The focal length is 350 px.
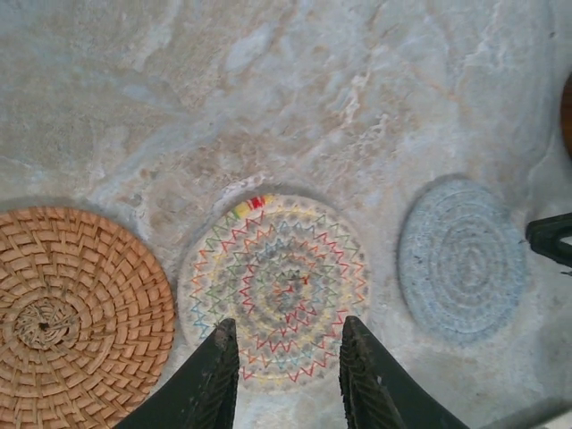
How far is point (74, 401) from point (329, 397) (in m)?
0.129

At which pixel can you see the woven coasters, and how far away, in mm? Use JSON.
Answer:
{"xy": [275, 290], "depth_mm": 184}

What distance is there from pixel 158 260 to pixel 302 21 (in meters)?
0.157

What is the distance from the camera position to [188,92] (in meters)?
0.180

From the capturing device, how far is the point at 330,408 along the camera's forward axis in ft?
0.653

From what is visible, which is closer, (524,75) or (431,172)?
(431,172)

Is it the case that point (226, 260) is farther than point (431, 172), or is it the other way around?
point (431, 172)

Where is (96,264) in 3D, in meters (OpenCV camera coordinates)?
(-0.086, 0.022, 0.158)

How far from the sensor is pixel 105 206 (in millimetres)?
165

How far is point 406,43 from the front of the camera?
22.8cm

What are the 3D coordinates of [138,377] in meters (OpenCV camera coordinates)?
(-0.068, 0.075, 0.162)

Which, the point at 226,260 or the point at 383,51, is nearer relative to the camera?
the point at 226,260

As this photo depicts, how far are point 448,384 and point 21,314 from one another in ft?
0.800

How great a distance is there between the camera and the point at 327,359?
7.54 inches

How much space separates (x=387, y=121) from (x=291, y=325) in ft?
0.448

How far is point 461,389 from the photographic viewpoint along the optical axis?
0.232 m

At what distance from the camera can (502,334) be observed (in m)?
0.246

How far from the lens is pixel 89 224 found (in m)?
0.158
